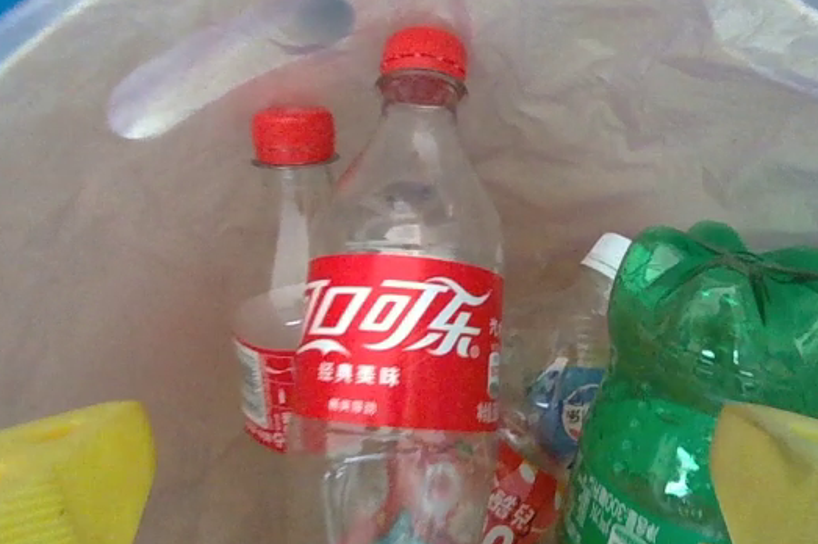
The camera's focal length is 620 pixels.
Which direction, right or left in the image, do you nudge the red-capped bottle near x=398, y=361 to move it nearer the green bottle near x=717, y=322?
Right.
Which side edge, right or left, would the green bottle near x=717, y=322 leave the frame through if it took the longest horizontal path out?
Left.
